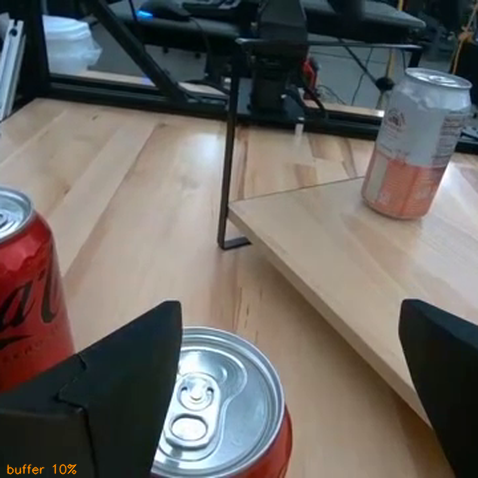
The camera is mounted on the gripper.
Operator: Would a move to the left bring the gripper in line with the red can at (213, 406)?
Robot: Yes.
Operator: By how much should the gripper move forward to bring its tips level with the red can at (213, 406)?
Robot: 0.7 cm.
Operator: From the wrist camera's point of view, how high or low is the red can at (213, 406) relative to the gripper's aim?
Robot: Down: 3.5 cm.
